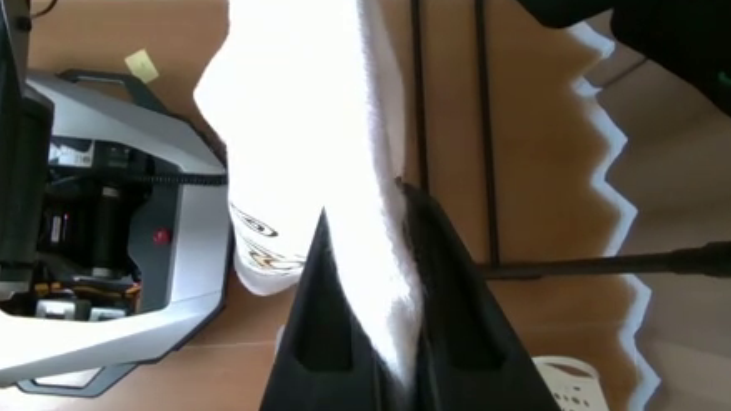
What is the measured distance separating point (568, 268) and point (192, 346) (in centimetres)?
83.1

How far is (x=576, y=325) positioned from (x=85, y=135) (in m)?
1.169

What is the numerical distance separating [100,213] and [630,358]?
49.33 inches

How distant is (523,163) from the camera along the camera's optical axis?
1359 millimetres

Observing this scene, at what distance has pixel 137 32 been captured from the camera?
4.211ft

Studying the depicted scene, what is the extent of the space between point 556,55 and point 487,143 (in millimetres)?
306

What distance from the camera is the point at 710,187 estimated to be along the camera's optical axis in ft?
3.618

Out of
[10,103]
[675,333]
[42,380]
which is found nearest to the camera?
[10,103]

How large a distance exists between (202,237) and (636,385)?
42.82 inches

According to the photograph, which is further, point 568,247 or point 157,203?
point 568,247

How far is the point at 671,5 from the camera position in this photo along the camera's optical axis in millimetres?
614

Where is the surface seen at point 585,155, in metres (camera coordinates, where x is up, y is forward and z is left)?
(0.124, 1.386, -0.549)

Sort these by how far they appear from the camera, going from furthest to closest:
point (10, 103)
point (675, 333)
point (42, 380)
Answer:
point (675, 333) → point (42, 380) → point (10, 103)

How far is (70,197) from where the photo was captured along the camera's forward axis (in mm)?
1027

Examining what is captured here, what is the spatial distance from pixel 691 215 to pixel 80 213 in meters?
1.244

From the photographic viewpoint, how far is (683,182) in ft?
3.848

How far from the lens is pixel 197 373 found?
1188 mm

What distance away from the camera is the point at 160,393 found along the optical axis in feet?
3.841

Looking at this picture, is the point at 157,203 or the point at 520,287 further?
the point at 520,287

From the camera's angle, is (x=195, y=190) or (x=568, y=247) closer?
(x=195, y=190)

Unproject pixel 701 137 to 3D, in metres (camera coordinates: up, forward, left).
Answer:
(0.133, 1.089, -0.657)

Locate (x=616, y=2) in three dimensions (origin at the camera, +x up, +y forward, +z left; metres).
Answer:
(0.242, 0.665, -0.299)

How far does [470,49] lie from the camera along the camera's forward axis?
138.0cm
